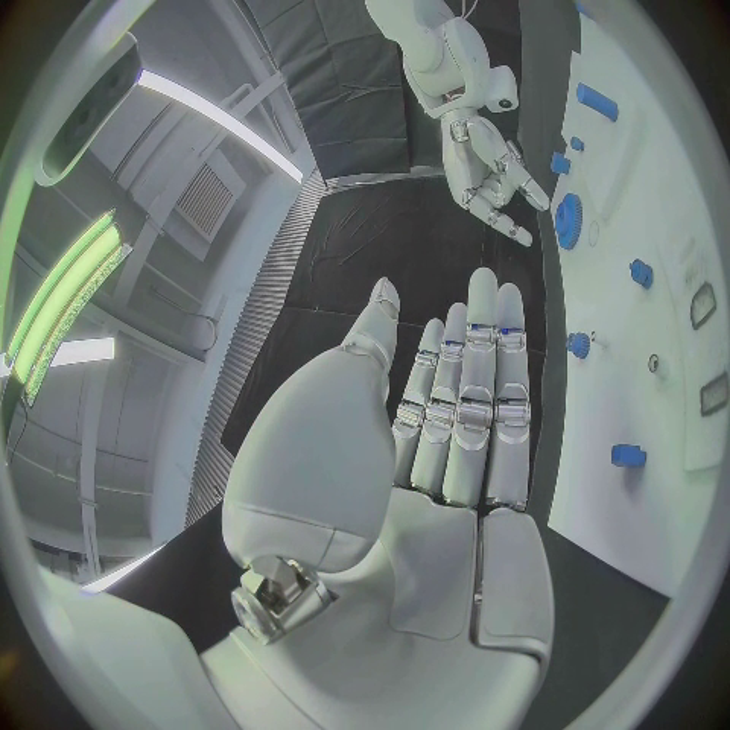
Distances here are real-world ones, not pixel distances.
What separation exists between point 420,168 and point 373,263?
26.24 inches

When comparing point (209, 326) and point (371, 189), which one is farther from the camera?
point (209, 326)

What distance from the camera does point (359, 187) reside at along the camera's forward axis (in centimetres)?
111.5

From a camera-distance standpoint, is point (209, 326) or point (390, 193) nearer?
point (390, 193)

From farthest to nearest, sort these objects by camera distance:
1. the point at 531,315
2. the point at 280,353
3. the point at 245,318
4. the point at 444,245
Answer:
1. the point at 245,318
2. the point at 280,353
3. the point at 444,245
4. the point at 531,315

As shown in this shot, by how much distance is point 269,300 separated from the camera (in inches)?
48.65

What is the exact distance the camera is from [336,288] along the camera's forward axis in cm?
94.6

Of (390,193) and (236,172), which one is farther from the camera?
(236,172)

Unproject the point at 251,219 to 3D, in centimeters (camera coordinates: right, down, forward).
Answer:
(-107.9, -109.2, 153.4)

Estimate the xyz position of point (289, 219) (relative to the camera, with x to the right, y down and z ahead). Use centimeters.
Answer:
(-61.6, -92.7, 138.6)

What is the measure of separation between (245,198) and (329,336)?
165.4 cm

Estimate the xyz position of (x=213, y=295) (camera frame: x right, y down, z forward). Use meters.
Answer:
(-1.385, -0.508, 1.487)

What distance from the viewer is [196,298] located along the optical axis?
1420 mm

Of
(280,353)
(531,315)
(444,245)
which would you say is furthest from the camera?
(280,353)

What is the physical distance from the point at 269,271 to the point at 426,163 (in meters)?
1.21

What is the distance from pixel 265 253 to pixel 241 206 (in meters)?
0.57

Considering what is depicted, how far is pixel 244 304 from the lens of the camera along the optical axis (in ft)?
4.64

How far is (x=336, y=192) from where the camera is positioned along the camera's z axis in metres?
1.19

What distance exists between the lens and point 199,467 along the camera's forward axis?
1.18 meters

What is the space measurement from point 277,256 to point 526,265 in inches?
59.23

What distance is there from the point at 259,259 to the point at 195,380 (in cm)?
104.4

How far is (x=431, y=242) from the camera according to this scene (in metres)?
0.83

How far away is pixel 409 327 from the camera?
76.2 cm
